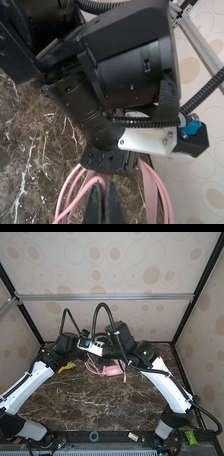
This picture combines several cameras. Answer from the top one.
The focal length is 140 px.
In this image, is point x=1, y=187 over 76 cm away from the camera?
=> No
Now determine: point x=78, y=157 or point x=39, y=182, which is farther from the camera?
=> Point x=78, y=157
How much farther than point x=61, y=99 is point x=183, y=25 from the camera?
=> 47.4 cm
What is the distance between the camera and point x=110, y=53?
=> 9.2 cm
